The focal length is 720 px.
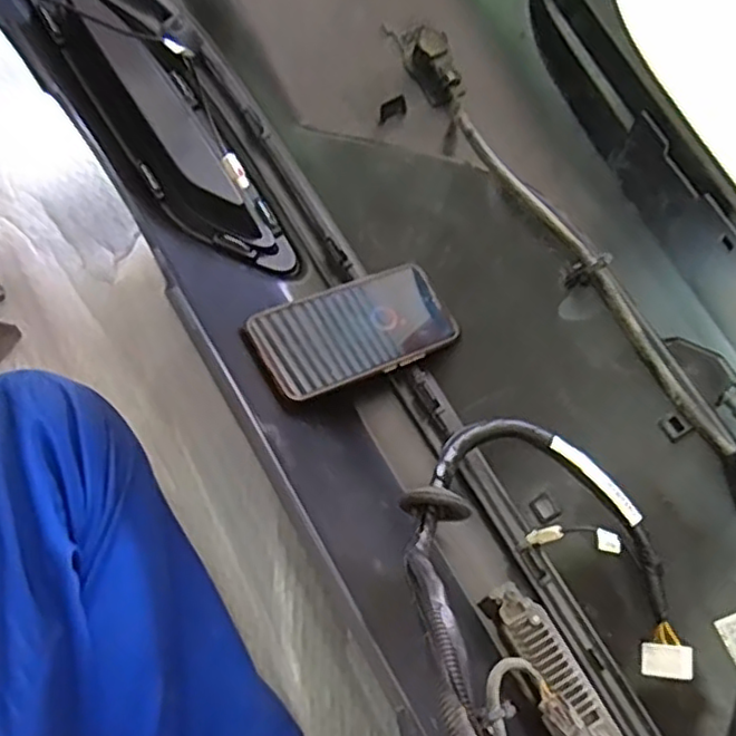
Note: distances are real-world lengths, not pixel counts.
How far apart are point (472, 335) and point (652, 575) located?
0.773ft

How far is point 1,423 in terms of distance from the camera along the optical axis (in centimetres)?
43.8

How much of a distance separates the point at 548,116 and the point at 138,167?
36.6cm

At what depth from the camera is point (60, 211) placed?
0.689 m

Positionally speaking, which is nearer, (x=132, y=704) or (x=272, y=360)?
(x=132, y=704)

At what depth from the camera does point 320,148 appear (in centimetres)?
66.0

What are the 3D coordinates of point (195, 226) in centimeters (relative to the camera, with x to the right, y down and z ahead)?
(-13.6, -10.9, 59.9)

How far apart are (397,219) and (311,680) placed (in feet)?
1.243

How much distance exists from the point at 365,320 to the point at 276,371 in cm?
9.1

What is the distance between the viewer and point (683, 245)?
599 millimetres

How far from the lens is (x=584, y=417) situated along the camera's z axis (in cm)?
55.6

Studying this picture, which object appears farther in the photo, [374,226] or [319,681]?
[374,226]

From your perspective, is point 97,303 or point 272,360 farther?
point 97,303

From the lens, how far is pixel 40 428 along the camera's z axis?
1.427 feet

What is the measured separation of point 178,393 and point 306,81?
301 mm

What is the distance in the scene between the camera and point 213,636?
469 mm

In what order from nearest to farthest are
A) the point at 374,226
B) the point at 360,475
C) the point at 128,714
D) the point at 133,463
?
the point at 128,714, the point at 133,463, the point at 360,475, the point at 374,226

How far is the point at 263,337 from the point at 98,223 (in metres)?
0.262

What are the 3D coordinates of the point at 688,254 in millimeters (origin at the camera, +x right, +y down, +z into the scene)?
(263, -91, 594)

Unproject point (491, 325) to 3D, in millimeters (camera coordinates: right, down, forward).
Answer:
(101, -33, 594)

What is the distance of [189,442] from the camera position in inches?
22.88

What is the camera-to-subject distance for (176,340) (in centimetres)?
60.9

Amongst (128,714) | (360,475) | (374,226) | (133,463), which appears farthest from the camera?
(374,226)
